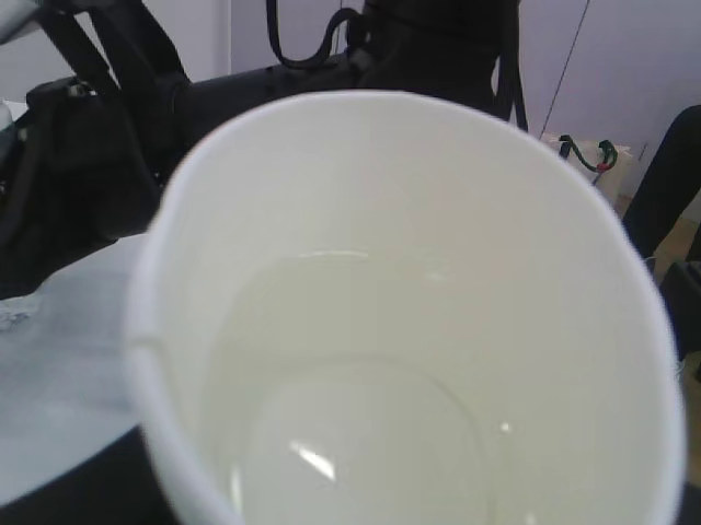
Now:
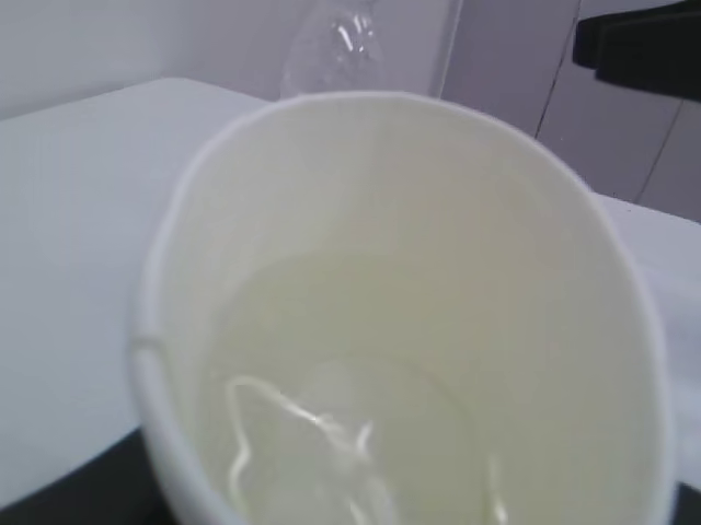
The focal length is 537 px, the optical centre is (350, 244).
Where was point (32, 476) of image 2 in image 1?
out of view
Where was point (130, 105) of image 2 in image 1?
out of view
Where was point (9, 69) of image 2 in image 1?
out of view
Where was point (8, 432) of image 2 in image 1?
out of view
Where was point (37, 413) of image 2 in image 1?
out of view
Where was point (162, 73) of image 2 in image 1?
out of view
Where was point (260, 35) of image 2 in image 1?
out of view
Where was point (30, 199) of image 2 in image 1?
out of view
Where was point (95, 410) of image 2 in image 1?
out of view
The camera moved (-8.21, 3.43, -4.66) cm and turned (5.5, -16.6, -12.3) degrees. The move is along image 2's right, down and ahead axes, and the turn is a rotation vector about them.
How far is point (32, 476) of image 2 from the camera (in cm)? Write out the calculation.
In image 1: out of view, so can't triangulate
Estimated depth ≈ 18.6 cm
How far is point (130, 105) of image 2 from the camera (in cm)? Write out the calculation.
In image 1: out of view, so can't triangulate
Estimated depth ≈ 49.7 cm
